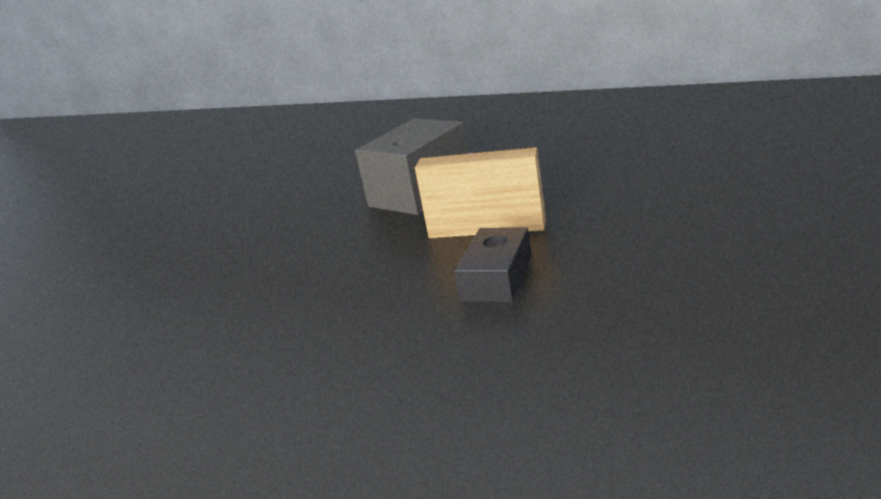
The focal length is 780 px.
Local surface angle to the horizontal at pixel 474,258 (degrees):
0 degrees
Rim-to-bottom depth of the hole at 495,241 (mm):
4mm
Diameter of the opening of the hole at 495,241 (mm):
20mm
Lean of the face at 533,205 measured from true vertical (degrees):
0 degrees
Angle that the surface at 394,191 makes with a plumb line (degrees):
0 degrees
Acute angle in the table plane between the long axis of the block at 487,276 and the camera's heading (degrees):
23 degrees
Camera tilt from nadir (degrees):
64 degrees
